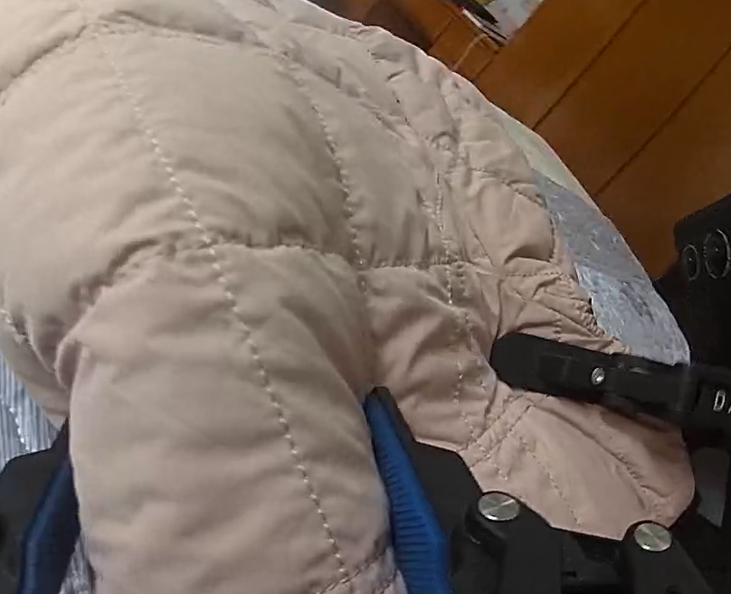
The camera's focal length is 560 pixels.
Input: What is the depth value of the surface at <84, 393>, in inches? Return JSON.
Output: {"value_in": 3.1}
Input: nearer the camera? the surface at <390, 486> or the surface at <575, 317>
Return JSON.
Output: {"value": "surface at <390, 486>"}
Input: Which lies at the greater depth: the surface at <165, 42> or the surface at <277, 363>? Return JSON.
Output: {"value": "surface at <165, 42>"}
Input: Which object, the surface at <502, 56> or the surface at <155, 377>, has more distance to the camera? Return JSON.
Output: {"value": "surface at <502, 56>"}
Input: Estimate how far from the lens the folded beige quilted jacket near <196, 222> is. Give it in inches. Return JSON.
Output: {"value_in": 3.5}
